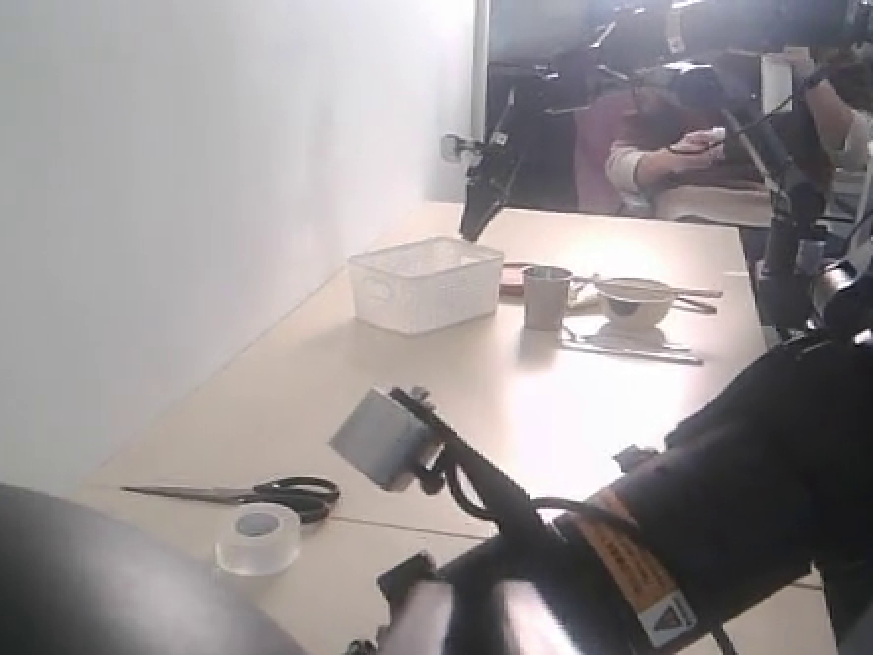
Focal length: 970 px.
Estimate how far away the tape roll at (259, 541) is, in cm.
75.9
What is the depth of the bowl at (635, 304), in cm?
130.3
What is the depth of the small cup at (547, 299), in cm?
129.3
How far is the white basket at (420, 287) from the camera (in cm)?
131.3
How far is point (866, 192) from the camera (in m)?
1.21
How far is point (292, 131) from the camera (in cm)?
121.0
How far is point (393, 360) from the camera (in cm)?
118.1
